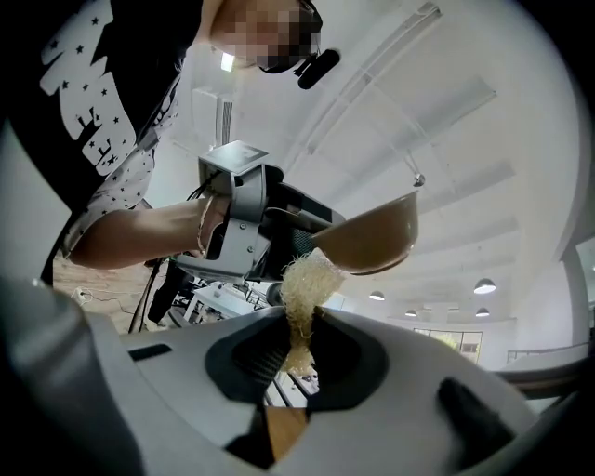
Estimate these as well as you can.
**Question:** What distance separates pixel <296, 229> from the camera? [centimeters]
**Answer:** 15.2 cm, roughly.

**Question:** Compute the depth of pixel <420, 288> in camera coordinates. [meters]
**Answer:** 4.686 m, roughly.

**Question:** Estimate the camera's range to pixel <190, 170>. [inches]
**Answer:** Maybe 130.9 in.

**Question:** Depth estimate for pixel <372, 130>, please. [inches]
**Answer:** 71.9 in, roughly.

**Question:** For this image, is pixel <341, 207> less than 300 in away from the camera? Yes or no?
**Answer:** yes

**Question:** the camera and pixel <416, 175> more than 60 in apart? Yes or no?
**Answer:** yes

